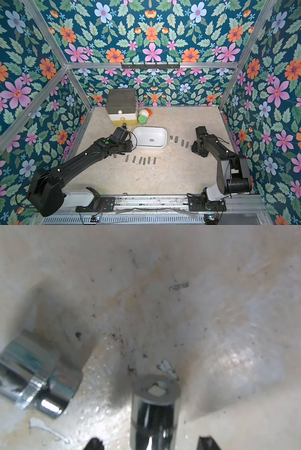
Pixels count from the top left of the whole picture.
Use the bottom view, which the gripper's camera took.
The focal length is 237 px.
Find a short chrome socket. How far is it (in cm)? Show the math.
Pixel: (155, 416)
Opposite edges: (131, 417), (178, 420)
Apparent span = √((178 - 131)² + (420 - 417)²) = 47 px
True span ≈ 1.9 cm
Depth = focal length · true span / apparent span = 237 · 1.9 / 47 = 9.6 cm
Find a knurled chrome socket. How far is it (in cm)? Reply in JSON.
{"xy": [34, 377], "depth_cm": 8.5}
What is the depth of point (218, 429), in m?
0.111
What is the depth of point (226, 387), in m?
0.105
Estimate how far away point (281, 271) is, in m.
0.093
